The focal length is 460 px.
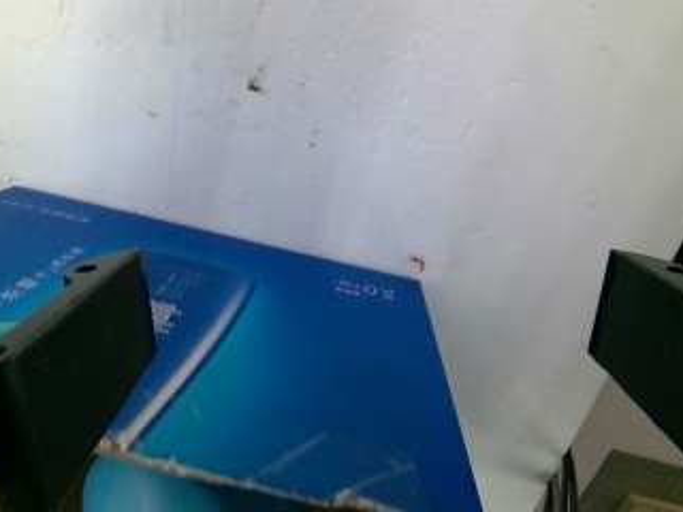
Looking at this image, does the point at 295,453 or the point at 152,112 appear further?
the point at 152,112

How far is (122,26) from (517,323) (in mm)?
281

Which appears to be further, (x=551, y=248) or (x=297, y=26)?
(x=551, y=248)

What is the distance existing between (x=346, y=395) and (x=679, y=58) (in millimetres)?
235

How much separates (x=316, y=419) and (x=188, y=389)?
43mm

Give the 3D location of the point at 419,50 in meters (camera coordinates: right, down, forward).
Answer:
(0.039, -0.104, 0.235)

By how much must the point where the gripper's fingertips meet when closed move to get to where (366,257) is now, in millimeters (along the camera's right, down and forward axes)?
(7, -7, 165)

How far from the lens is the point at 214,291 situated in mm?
212

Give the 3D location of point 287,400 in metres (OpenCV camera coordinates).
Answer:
(-0.019, 0.050, 0.159)

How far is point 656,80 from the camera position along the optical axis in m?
0.239

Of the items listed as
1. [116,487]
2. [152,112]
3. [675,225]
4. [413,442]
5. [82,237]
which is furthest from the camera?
[675,225]

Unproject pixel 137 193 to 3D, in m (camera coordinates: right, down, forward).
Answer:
(-0.118, -0.036, 0.264)

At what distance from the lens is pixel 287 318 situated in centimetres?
20.6

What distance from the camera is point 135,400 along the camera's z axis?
0.141m

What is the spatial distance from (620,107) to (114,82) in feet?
0.875

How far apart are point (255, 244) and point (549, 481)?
0.932 feet

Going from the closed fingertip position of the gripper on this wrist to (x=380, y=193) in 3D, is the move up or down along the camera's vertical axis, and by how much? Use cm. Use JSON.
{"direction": "up", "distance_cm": 4.3}

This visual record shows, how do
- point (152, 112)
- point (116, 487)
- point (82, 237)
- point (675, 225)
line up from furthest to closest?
1. point (675, 225)
2. point (152, 112)
3. point (82, 237)
4. point (116, 487)

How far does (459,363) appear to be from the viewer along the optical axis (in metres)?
0.308

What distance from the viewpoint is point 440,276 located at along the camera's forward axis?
28.3 centimetres

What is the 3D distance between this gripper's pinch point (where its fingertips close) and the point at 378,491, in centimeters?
6.4

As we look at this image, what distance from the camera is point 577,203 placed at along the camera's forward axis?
265mm

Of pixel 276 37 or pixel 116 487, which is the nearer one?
pixel 116 487

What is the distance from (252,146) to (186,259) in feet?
0.236

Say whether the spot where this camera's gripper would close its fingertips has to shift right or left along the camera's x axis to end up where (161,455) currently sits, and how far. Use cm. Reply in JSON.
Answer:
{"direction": "left", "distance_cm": 5.6}

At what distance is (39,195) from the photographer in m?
0.256

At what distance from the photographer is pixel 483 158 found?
0.838ft
